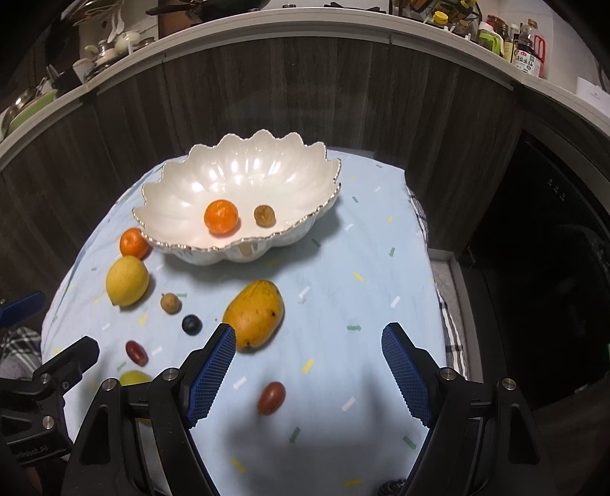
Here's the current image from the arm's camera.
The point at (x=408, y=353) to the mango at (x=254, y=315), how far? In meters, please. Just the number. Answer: 0.142
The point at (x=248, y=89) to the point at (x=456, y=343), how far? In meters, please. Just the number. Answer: 0.666
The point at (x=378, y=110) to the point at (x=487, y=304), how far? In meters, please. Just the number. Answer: 0.653
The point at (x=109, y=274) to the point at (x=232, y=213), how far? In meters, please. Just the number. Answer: 0.172
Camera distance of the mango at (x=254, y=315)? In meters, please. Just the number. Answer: 0.193
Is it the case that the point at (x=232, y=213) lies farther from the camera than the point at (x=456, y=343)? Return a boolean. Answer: true
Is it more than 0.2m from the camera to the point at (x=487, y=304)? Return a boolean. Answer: true
